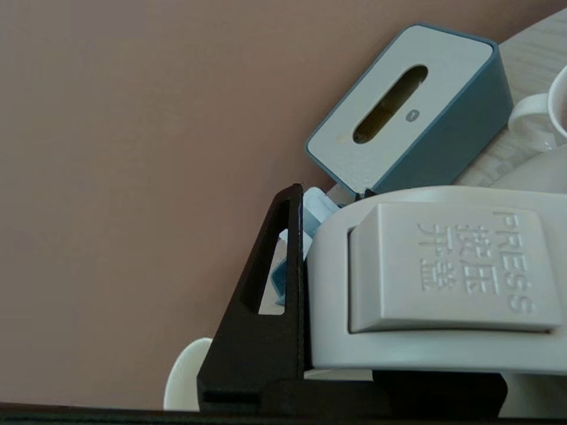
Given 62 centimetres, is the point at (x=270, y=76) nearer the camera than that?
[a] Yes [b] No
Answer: [a]
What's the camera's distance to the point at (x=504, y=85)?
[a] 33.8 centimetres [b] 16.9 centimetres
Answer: [a]
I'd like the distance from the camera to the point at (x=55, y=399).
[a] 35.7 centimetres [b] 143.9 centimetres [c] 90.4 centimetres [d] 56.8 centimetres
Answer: [d]
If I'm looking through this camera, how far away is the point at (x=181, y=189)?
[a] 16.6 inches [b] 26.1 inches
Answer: [a]
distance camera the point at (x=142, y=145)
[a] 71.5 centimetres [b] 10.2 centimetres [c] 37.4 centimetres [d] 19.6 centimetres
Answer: [c]
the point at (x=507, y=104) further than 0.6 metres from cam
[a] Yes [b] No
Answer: [b]
